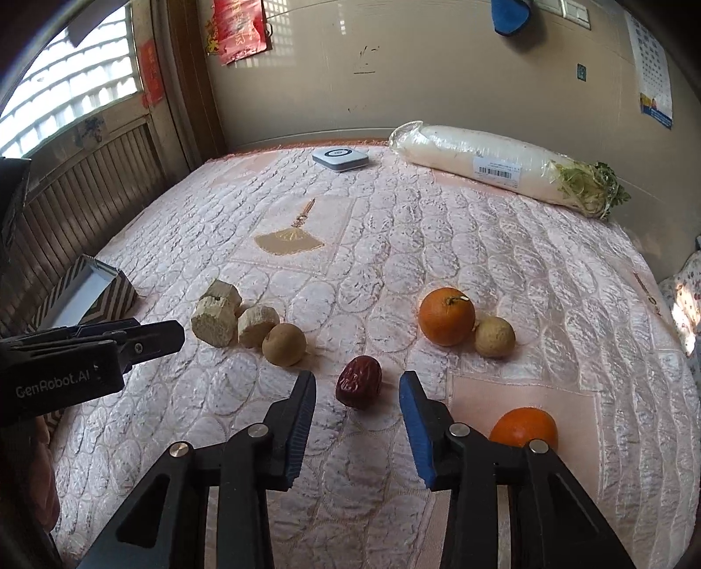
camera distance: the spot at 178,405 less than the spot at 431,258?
yes

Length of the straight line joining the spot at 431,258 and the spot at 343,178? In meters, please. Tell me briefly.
Roughly 0.195 m in a straight line.

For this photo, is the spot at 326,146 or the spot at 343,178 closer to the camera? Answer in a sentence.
I'd say the spot at 343,178.

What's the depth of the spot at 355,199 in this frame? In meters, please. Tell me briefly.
Depth: 0.284 m.

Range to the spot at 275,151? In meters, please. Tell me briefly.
Depth: 0.472 m.

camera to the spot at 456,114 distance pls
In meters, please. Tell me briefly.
Close to 0.494 m.

